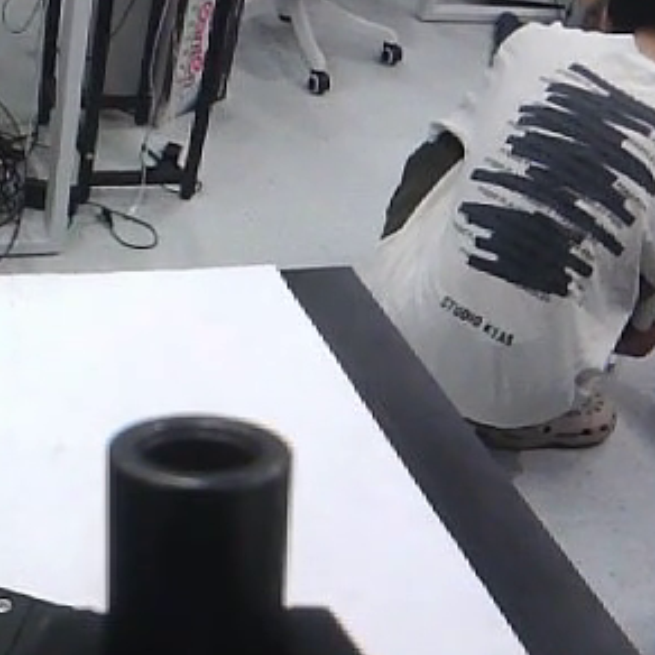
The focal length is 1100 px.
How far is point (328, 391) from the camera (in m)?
0.812
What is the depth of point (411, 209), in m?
1.861
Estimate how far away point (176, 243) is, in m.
2.246
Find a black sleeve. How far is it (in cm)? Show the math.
Location: (198, 568)
Opposite edges: (109, 603), (282, 609)
Size in pixels = sqrt((282 - 109)**2 + (609 - 603)**2) = 173 px
Actual size ~ 1.7 cm
Distance = focal length * actual size / size in pixels = 1100 * 1.7 / 173 = 10.8 cm
